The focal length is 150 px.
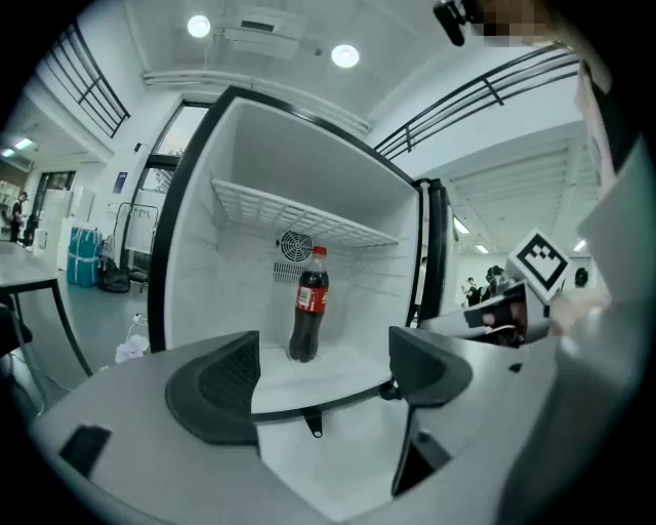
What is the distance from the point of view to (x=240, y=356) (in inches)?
2.31

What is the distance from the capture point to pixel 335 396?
0.778 feet

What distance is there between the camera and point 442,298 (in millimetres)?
252

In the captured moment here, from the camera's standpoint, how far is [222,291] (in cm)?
31.0

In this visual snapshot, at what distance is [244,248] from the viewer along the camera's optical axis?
336mm

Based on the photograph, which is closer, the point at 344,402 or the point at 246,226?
the point at 344,402

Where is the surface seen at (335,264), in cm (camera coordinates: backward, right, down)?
(-45.0, 2.3, 1.1)

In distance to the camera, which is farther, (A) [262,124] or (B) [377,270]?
(B) [377,270]

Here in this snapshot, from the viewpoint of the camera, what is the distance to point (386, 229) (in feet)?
1.21

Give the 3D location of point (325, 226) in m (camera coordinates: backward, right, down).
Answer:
(-0.297, -0.005, -0.067)

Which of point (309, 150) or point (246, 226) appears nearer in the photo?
point (309, 150)

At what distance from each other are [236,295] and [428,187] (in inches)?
19.50

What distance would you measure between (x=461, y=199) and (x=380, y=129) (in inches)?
96.26

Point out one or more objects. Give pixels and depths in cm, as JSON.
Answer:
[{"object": "bottle", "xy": [309, 305], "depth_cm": 29.4}]

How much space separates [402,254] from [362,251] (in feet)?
0.43

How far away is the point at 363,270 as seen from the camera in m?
0.42

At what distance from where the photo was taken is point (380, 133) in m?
2.94

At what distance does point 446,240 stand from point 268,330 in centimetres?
45.5
